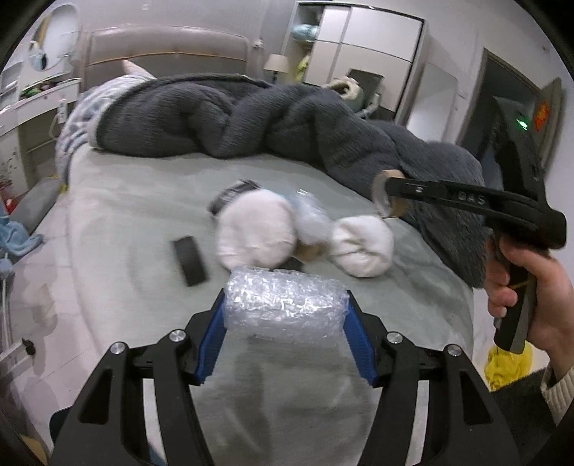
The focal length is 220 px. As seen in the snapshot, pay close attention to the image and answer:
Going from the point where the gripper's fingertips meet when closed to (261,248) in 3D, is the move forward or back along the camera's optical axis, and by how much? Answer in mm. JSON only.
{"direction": "forward", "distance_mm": 35}

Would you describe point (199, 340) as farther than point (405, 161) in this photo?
No

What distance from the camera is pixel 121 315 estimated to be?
0.128 m

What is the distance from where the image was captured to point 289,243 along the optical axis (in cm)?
16.7

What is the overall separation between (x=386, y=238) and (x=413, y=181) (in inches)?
2.33

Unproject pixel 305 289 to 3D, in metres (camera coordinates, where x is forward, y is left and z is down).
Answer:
(0.102, -0.010, 0.025)

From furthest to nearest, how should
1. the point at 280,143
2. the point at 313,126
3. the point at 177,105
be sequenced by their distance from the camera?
the point at 280,143, the point at 313,126, the point at 177,105

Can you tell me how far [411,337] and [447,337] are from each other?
5.2cm

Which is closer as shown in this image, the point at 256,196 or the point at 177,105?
the point at 256,196

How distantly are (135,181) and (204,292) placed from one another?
22.0 centimetres

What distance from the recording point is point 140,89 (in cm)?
30.0

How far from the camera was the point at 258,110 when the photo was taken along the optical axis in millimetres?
360

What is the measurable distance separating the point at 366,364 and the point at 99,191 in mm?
357

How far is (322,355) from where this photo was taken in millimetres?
135

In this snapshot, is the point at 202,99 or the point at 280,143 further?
the point at 280,143

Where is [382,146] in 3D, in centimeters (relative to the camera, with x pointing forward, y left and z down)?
(36.4, -18.4, -17.3)

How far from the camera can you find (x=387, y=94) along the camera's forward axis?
156.7 cm

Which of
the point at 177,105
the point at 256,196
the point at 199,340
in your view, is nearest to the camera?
the point at 199,340

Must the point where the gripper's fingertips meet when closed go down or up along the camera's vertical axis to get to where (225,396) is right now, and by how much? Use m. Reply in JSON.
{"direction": "down", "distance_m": 0.061}

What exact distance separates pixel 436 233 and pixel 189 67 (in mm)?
1892

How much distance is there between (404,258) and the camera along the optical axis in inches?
9.64

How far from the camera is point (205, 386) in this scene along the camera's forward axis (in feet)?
0.347

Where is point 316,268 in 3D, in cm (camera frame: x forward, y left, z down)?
(20.2, -3.0, 2.9)

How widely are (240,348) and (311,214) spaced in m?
0.122

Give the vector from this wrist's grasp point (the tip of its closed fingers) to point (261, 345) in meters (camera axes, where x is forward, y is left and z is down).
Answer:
(0.004, 0.016, 0.037)

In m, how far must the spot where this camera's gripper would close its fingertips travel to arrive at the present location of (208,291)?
0.065

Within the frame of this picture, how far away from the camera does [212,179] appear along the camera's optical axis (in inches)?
12.05
